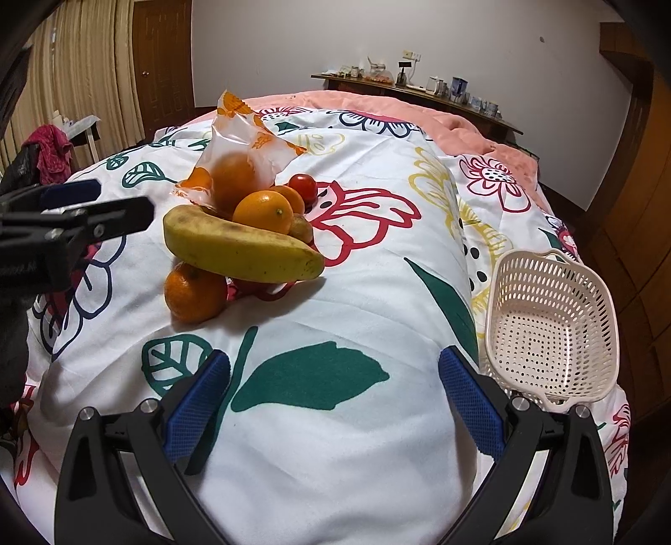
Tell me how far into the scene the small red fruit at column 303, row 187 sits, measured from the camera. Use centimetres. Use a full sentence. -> The small red fruit at column 303, row 187 sits 22.2 centimetres from the camera.
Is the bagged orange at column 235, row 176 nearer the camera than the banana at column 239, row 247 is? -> Nope
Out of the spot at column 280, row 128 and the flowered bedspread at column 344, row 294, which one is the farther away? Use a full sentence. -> Between the flowered bedspread at column 344, row 294 and the spot at column 280, row 128, the one that lies farther from the camera is the spot at column 280, row 128.
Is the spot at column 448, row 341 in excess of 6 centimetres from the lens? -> Yep
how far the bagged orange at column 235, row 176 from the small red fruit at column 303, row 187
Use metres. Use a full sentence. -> The direct distance between the bagged orange at column 235, row 176 and the small red fruit at column 303, row 187 works out to 0.075 metres.
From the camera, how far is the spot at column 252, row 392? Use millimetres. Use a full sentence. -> The spot at column 252, row 392 appears at a camera distance of 98 millimetres.
